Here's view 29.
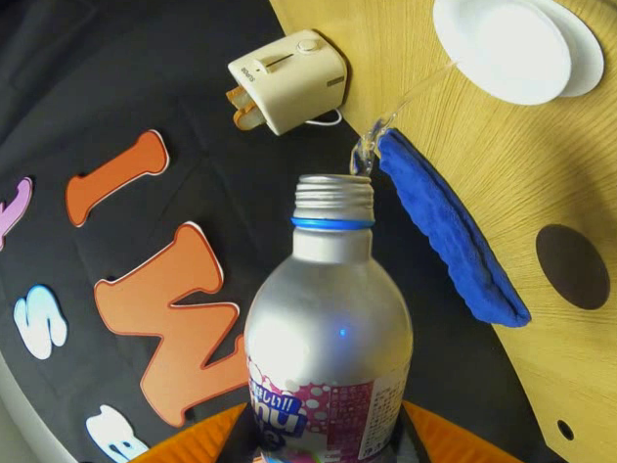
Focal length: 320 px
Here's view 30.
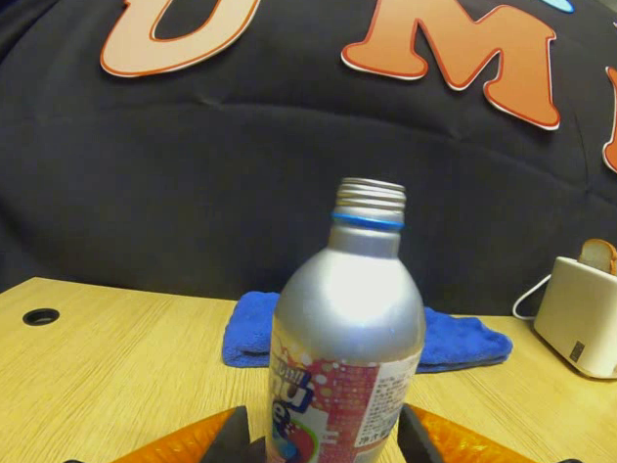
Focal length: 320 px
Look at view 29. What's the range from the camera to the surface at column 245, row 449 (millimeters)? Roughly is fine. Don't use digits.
Ninety-three millimetres
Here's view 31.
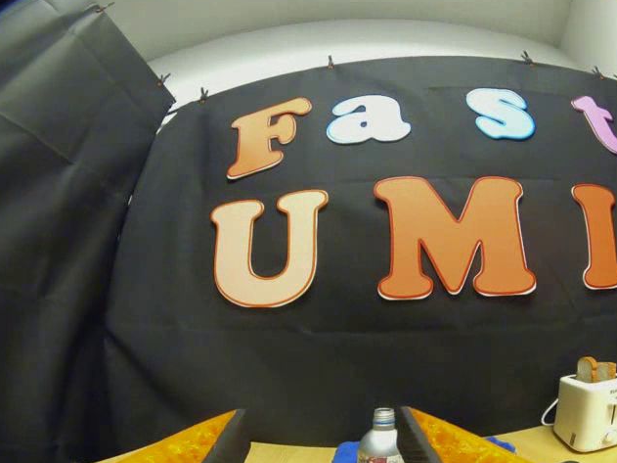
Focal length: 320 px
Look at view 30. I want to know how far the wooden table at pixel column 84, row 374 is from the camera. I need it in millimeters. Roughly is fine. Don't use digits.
One hundred eighty-six millimetres
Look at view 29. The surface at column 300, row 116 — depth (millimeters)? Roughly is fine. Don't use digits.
Five hundred eighteen millimetres
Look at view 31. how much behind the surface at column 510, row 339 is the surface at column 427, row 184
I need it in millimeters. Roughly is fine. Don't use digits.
One hundred thirty-nine millimetres
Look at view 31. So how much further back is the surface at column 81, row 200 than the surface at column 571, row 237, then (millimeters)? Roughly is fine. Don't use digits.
One hundred twenty-eight millimetres
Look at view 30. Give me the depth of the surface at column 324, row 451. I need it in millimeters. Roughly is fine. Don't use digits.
Ninety-one millimetres
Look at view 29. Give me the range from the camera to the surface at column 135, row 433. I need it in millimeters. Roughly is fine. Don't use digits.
Four hundred eighty-seven millimetres
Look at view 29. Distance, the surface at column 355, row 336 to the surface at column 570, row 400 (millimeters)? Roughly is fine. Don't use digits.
Four hundred fifty-six millimetres
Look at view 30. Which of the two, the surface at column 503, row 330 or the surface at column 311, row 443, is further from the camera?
The surface at column 503, row 330
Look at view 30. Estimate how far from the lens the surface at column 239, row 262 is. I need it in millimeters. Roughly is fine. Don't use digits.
Four hundred twelve millimetres
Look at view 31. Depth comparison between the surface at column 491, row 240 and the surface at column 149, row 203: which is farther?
The surface at column 149, row 203
